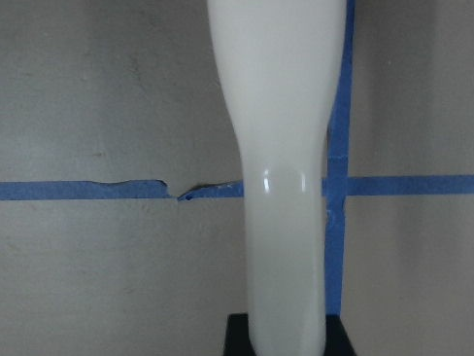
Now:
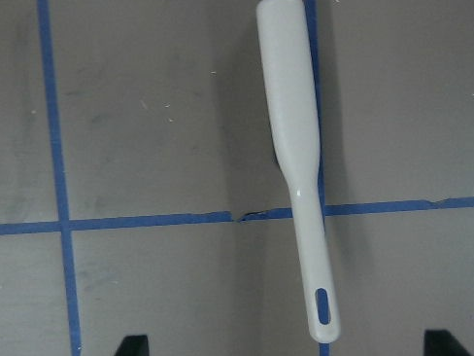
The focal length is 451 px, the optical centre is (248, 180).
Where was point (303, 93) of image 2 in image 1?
out of view
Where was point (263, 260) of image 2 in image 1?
[227, 266]
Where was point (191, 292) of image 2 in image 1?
[104, 308]
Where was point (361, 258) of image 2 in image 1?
[408, 273]
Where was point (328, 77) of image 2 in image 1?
out of view
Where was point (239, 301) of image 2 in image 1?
[185, 326]
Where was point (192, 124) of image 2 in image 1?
[77, 2]
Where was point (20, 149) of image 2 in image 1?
out of view
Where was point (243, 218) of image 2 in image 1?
[189, 194]
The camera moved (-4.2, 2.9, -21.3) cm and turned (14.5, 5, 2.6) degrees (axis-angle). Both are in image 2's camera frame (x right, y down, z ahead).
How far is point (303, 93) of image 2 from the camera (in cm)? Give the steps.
Same point in image 1: out of view, so can't triangulate
Estimated depth ≈ 36.2 cm
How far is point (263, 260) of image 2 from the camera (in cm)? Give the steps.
Same point in image 1: (227, 266)
Lens distortion: small
Corrected for the turn = (227, 266) rotated by (-14.5, -5, -2.6) degrees = (191, 396)
Disparity in y = 396 − 260 = 136 px
Pixels from centre = 396 − 180 = 216 px
Depth = (focal length × move down − pixels from centre × move ahead) / disparity = (451 × 2.9 − 216 × (-21.3)) / 136 = (1307.9 − (-4600.8)) / 136 = 5908.7 / 136 = 43.4 cm
